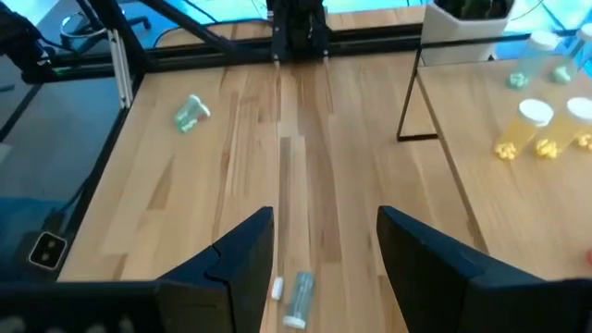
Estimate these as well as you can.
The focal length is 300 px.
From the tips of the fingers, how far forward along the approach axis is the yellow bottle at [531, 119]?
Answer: 15.9 cm
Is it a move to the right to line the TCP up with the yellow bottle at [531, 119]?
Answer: yes
